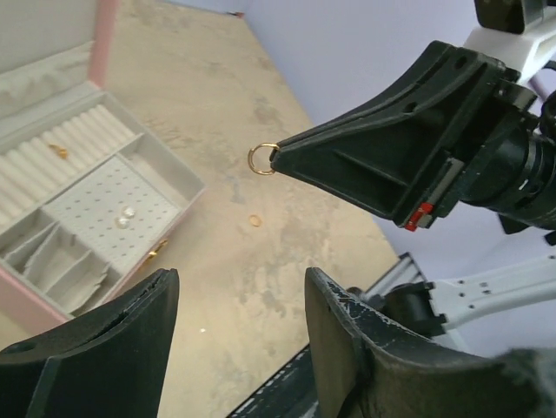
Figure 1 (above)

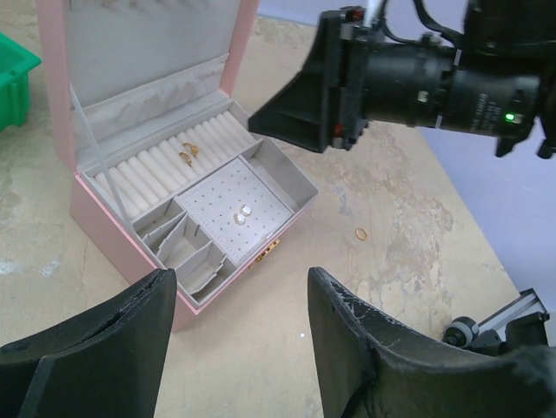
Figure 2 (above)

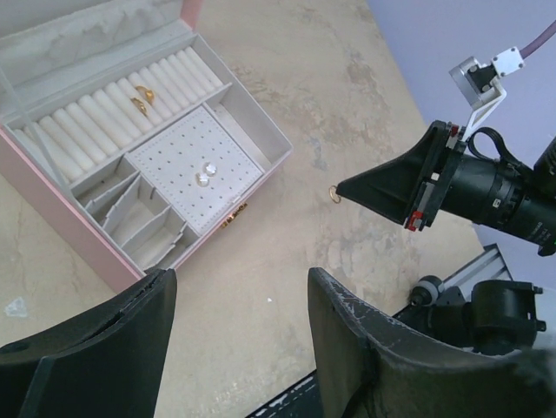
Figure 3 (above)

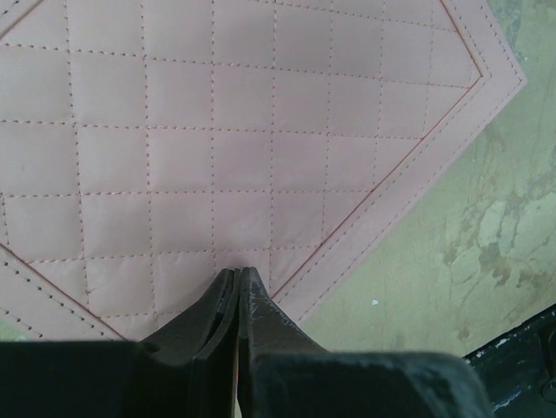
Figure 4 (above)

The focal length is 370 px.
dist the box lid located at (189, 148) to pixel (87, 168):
4 cm
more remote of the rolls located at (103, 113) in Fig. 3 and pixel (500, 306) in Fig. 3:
Pixel (500, 306) in Fig. 3
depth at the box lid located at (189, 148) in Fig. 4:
14 cm
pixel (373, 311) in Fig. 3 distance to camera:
10 cm
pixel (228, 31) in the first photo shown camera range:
87 cm
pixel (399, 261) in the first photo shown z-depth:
85 cm
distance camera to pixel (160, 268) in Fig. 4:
14 cm
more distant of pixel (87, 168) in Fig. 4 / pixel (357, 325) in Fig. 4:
Pixel (357, 325) in Fig. 4
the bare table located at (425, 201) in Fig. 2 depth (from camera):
74 cm
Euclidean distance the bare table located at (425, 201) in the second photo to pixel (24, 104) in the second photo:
67 cm
